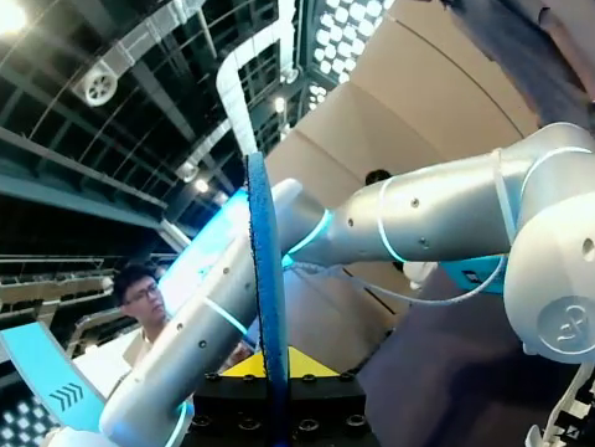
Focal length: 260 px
The spot at (x=414, y=320) sits 81 centimetres from the camera.
In camera coordinates, the spot at (x=158, y=67) has a depth of 471 centimetres.
The distance between the lens and the spot at (x=56, y=275) is 467 centimetres.
The spot at (x=86, y=122) has a depth from the camera of 413 centimetres.
Comparing the spot at (x=316, y=139) and the spot at (x=379, y=352), the more distant object is the spot at (x=316, y=139).
The spot at (x=346, y=87) is at a depth of 216 centimetres.
Taking depth into account, the spot at (x=316, y=139) and the spot at (x=158, y=67) are 523 centimetres apart.
The vector from the spot at (x=346, y=87) to the spot at (x=56, y=275) has a length of 774 centimetres.
